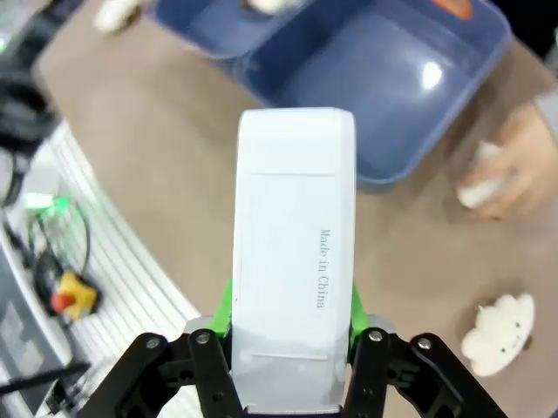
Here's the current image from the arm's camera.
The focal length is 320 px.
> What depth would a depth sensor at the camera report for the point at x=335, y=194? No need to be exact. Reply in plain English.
In this image, the depth of the point at x=335, y=194 is roughly 12cm.
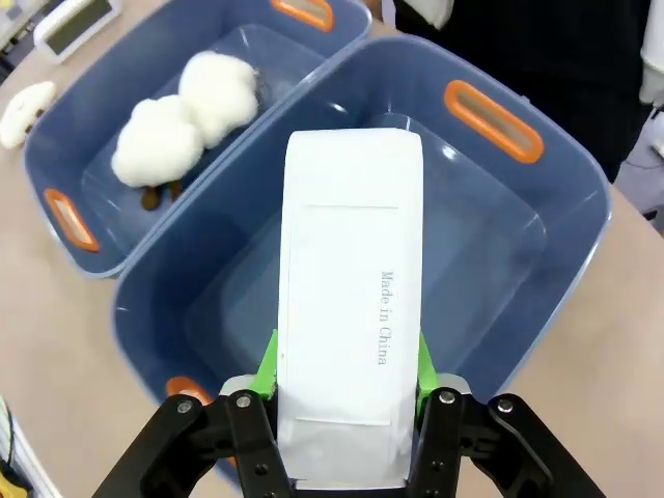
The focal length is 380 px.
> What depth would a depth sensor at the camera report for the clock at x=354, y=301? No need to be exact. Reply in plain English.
In this image, the depth of the clock at x=354, y=301 is roughly 12cm.
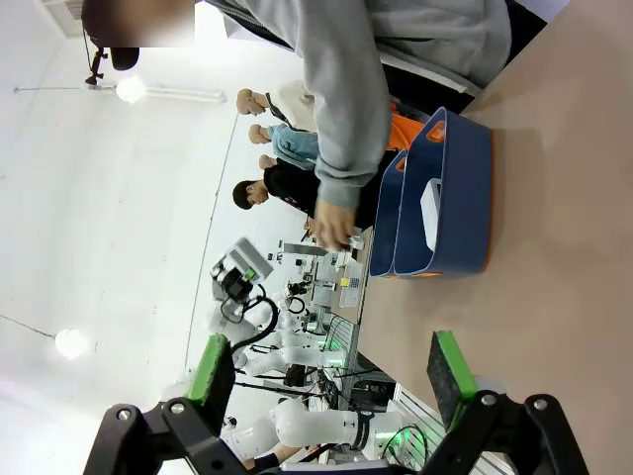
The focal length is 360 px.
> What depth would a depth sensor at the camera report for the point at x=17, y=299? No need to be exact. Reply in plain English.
In this image, the depth of the point at x=17, y=299 is roughly 351cm.
